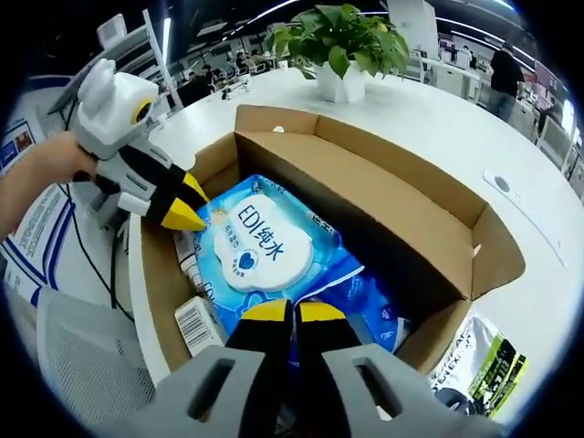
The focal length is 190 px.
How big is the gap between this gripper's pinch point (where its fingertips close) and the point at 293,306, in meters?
0.019

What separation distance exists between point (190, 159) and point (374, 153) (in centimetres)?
42.2

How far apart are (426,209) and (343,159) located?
0.376ft

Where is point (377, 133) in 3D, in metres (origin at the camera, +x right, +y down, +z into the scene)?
(0.164, -0.160, 0.324)

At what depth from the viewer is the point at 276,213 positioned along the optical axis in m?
0.166

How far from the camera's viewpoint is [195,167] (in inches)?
8.76

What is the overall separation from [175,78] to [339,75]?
20.873ft

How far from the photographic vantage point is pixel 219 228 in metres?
0.183

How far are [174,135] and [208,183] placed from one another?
62.1 centimetres

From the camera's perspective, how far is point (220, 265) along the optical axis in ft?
0.511

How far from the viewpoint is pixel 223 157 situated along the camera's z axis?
0.787 feet

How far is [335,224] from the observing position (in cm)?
14.2

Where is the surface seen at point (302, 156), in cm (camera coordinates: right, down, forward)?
(0.9, -5.8, 18.0)

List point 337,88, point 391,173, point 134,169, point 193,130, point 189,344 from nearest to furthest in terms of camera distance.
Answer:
point 189,344 < point 134,169 < point 391,173 < point 337,88 < point 193,130

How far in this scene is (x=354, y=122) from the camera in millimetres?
368

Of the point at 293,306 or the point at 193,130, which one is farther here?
the point at 193,130

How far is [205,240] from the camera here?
182 mm

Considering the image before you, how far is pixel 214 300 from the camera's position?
5.11 inches

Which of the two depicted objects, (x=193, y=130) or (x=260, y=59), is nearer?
(x=193, y=130)

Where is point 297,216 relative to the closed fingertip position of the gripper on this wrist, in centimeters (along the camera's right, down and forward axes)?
(-0.7, -5.5, 2.6)

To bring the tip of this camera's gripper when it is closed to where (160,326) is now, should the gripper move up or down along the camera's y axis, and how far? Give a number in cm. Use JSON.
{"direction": "down", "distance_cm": 1.9}

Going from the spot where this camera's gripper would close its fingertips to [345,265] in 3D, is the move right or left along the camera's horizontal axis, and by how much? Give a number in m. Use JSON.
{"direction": "right", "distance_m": 0.023}

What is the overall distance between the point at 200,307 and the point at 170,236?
0.136 m

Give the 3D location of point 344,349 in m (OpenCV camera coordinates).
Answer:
(0.020, 0.051, 0.058)

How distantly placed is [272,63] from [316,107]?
19.312ft

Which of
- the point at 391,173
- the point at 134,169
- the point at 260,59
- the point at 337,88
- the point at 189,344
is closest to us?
the point at 189,344

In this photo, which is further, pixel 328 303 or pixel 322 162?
pixel 322 162
